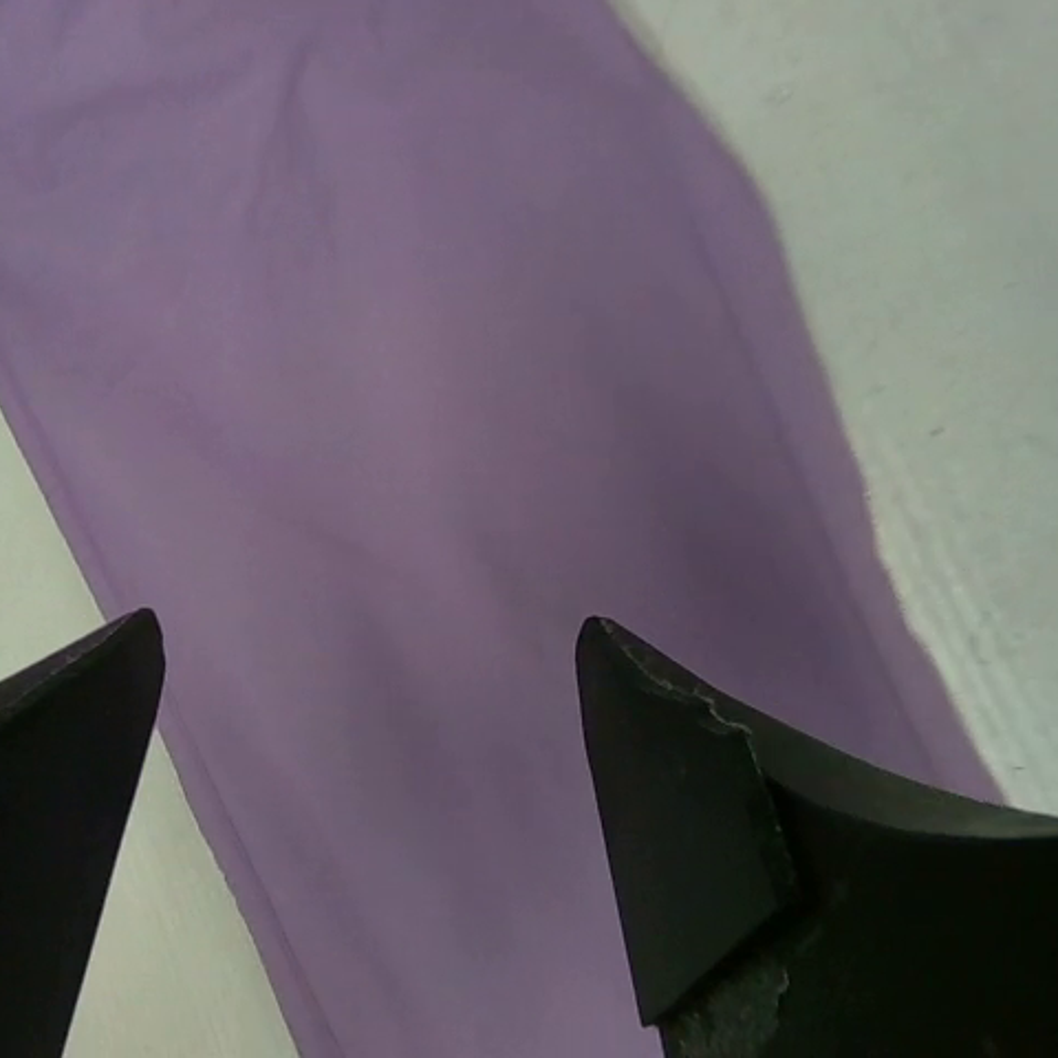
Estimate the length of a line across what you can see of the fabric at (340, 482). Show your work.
Physical size ≈ 24.2 cm
Edges: (97, 591), (785, 284)
Apparent size = √((785 − 97)² + (591 − 284)²) = 753 px
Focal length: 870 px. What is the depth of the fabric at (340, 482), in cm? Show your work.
Distance from the camera = focal length × physical size / apparent size = 870 × 24.2 / 753 = 28.0 cm
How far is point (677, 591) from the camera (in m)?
0.23
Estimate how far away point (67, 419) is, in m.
0.32
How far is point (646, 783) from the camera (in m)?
0.11
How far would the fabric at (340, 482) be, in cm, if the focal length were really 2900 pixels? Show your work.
Distance from the camera = focal length × physical size / apparent size = 2900 × 24.2 / 753 = 93.2 cm
